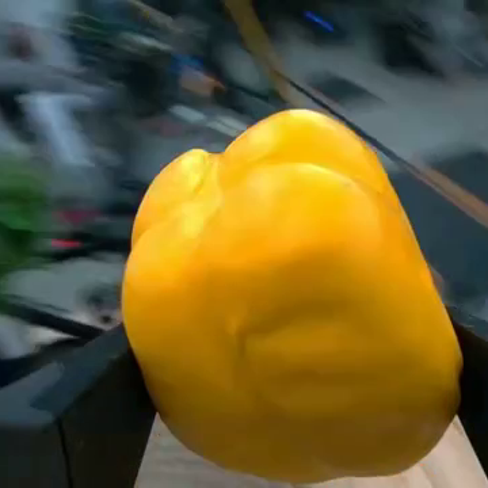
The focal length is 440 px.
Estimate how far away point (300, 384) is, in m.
0.08
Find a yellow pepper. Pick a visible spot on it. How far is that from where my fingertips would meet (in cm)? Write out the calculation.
Where the fingertips would meet: pixel (310, 322), depth ≈ 10.9 cm
Yellow pepper: pixel (293, 343), depth ≈ 7.9 cm
Ahead = object depth − fingertip depth = 7.9 − 10.9 = -3.0 cm
Right of the fingertips ≈ -0.6 cm
Down from the fingertips ≈ -0.1 cm
Straight-line distance = √(ahead² + right² + down²) = √((-3.0)² + (-0.6)² + (-0.1)²) = 3.1 cm
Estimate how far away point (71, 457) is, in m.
0.06
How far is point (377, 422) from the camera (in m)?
0.09
